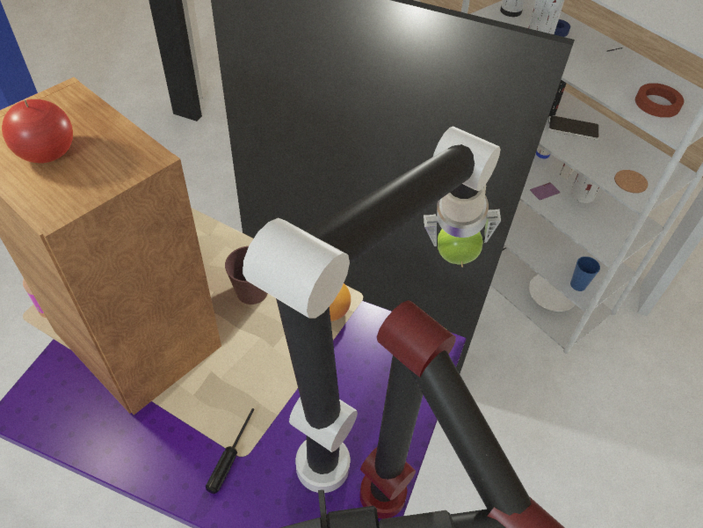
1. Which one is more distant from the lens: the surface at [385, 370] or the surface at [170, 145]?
The surface at [170, 145] is more distant.
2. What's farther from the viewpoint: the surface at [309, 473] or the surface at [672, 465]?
The surface at [672, 465] is the more distant one.
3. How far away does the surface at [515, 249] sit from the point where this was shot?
Looks like 2.20 m.
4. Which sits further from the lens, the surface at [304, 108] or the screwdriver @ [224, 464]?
The surface at [304, 108] lies farther out.
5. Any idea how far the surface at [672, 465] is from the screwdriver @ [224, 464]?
That's roughly 1.56 m.
